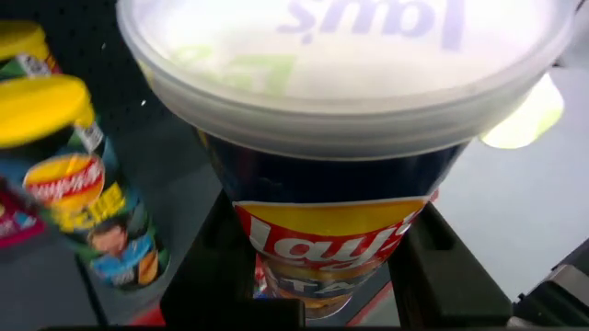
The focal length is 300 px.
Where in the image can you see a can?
(321,175)

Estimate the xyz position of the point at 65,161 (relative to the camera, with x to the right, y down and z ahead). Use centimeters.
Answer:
(-12.9, -0.4, 16.6)

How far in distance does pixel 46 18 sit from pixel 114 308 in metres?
0.335

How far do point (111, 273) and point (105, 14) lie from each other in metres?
0.327

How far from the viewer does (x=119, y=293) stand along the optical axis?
28.0 centimetres

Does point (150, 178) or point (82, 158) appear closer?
point (82, 158)

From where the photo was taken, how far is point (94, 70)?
15.72 inches

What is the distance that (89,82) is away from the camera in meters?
0.403

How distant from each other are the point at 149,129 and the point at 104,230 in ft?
0.979

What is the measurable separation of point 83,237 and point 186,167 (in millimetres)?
211

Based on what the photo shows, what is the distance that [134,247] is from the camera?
23.8 centimetres

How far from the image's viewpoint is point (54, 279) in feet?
0.972

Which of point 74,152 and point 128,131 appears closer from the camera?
point 74,152

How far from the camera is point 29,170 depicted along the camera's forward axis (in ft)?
0.522

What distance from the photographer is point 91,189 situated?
0.608 ft

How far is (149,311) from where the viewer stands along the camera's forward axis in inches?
10.67

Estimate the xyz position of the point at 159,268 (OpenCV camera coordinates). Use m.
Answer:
(-0.128, 0.093, 0.280)

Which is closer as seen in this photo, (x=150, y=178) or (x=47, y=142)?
(x=47, y=142)
